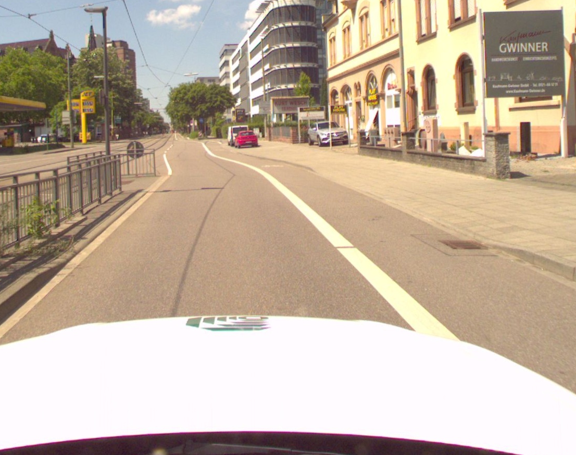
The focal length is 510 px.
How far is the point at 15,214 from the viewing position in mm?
5931

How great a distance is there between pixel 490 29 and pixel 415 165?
16.4 ft

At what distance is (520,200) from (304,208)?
3.69 metres

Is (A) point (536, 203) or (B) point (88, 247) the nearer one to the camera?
(B) point (88, 247)

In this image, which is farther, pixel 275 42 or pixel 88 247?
pixel 275 42

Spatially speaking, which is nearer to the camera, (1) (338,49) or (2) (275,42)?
(1) (338,49)

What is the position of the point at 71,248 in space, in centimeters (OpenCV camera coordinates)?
(-273, 27, 619)

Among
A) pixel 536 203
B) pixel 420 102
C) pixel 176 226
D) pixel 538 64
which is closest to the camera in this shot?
pixel 176 226

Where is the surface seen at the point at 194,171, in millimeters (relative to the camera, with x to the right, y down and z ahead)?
(-3567, -2043, 18712)

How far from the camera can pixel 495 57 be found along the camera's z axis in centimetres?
1333

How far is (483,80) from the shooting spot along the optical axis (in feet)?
44.1

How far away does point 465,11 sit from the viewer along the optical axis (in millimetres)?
18928

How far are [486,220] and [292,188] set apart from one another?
5631 millimetres

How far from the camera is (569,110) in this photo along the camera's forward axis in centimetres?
1456

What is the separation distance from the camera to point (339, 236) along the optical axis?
23.9ft

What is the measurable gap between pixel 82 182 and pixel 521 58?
11369 mm

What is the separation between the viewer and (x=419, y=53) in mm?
23058

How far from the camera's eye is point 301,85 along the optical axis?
70.6m

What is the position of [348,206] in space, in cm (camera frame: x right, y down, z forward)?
(109, -42, 993)

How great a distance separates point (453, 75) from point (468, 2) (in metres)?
2.83

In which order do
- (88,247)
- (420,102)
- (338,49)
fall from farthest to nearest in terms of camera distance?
(338,49), (420,102), (88,247)

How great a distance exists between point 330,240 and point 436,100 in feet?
57.8

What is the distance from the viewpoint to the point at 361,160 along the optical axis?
66.4 feet
